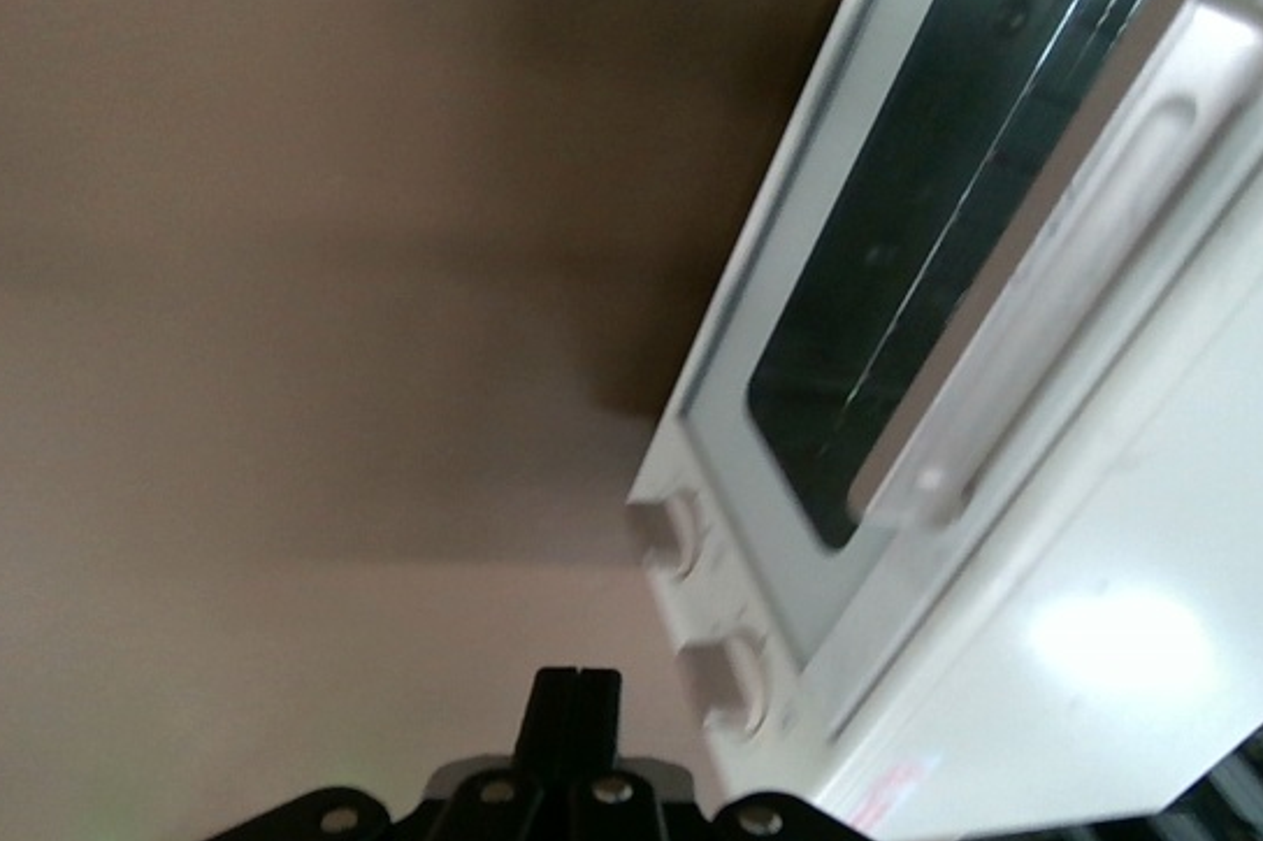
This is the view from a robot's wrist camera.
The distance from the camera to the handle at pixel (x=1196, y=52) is 164 millimeters.
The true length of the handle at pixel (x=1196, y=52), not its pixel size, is 130 millimeters.
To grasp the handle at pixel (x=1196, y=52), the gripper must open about 26 millimeters.
